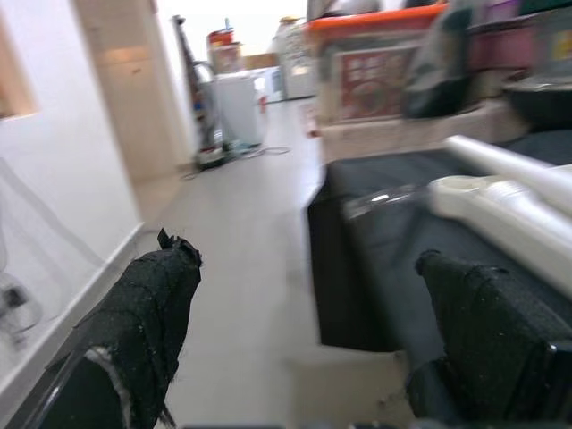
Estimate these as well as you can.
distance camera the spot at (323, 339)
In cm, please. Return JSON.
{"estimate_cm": 98}
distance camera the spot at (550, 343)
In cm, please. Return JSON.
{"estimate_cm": 6}
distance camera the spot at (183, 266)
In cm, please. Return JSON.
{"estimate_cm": 9}
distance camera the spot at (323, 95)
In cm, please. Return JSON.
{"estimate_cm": 101}
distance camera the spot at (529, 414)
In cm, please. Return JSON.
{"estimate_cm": 6}
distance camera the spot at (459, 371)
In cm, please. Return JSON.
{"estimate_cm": 8}
